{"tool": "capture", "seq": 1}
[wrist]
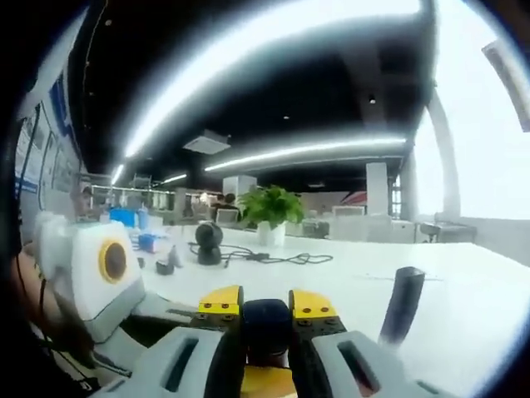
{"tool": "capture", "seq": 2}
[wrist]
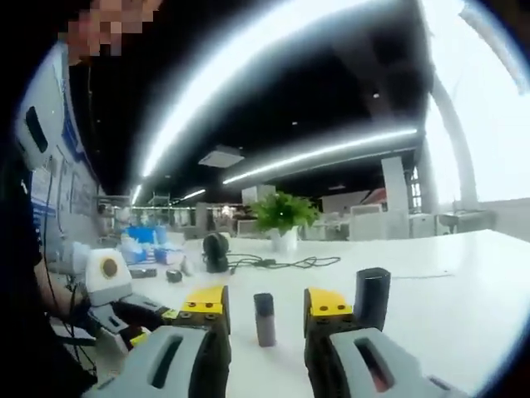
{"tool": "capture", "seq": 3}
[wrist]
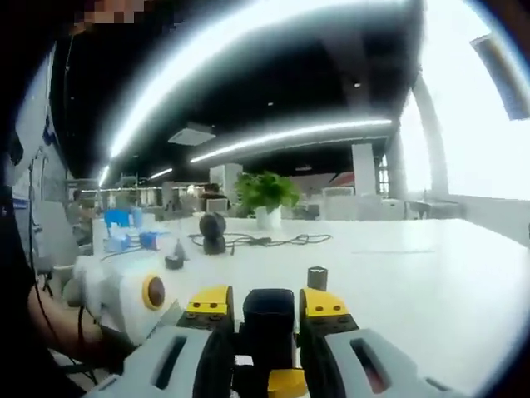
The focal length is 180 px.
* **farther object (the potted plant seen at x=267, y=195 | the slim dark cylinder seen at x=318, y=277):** The potted plant
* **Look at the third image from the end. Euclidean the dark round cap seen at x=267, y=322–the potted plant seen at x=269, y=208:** 78.7 centimeters
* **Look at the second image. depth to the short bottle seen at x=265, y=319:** 18.4 centimeters
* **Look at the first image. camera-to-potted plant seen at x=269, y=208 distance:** 85.6 centimeters
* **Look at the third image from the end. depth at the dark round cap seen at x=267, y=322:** 7.0 centimeters
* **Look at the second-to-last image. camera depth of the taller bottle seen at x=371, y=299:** 11.3 centimeters
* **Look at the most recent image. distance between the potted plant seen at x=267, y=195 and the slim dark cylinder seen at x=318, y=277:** 68.0 centimeters
